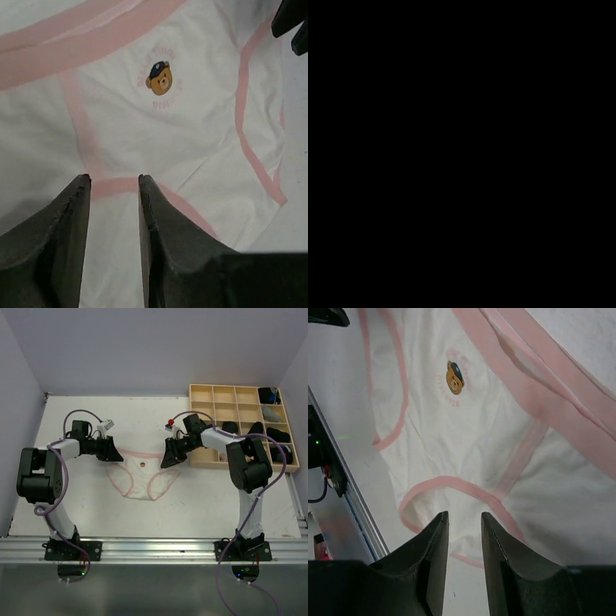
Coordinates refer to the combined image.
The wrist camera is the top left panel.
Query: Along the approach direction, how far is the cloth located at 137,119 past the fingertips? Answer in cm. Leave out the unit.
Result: 6.3
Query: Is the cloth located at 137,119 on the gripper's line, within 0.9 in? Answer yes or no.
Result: no
